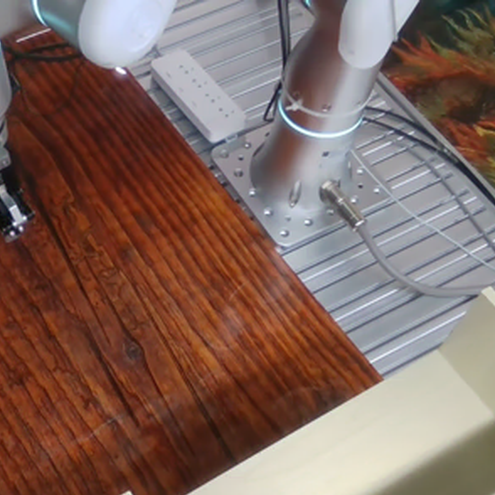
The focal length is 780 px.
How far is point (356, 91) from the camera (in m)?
1.043
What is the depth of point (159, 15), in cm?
65.9
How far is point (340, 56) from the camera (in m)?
0.984
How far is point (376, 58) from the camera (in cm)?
100.4
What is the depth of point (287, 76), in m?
1.085
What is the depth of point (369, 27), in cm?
93.1
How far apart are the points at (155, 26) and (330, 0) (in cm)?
36.0
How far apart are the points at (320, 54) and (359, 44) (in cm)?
5.8
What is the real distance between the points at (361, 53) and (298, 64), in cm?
9.4
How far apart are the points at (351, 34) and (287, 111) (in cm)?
18.7
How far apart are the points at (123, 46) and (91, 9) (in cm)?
4.4
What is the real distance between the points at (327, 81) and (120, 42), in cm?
46.9
